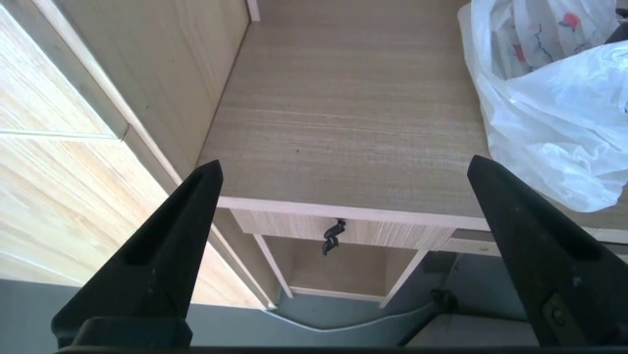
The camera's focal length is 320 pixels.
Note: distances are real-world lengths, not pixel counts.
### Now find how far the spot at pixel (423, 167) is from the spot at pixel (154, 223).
31.6 centimeters

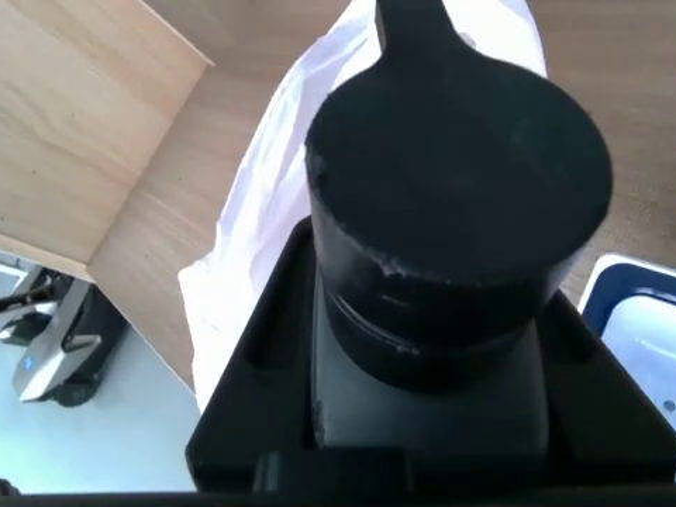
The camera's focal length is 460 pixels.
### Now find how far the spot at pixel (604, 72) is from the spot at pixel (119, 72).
53.0 centimeters

